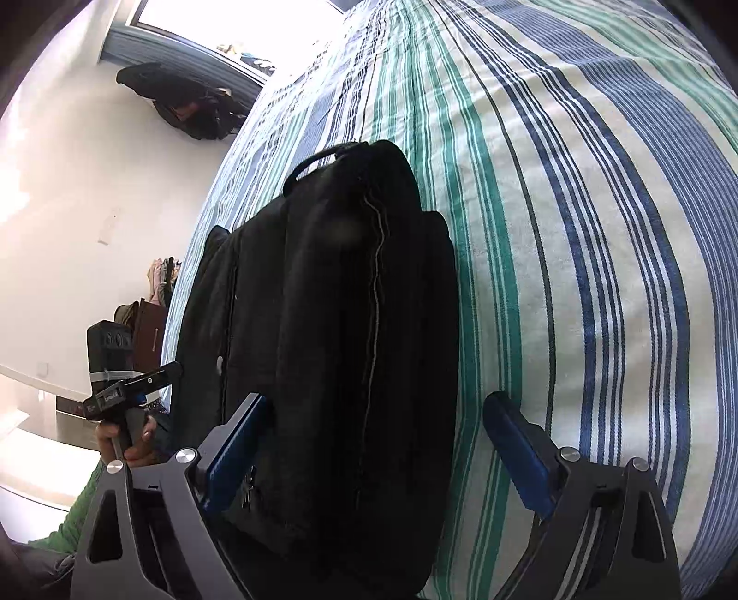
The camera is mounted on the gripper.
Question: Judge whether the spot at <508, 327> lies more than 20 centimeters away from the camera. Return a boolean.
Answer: false

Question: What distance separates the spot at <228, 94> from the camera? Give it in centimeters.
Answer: 165.4 centimeters

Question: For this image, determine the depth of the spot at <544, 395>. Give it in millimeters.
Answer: 84 millimeters

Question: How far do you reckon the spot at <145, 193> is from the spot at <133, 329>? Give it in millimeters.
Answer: 1123 millimeters

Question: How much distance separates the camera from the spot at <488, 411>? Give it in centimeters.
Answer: 9.3 centimeters

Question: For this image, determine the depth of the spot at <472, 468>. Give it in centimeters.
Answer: 9.3 centimeters

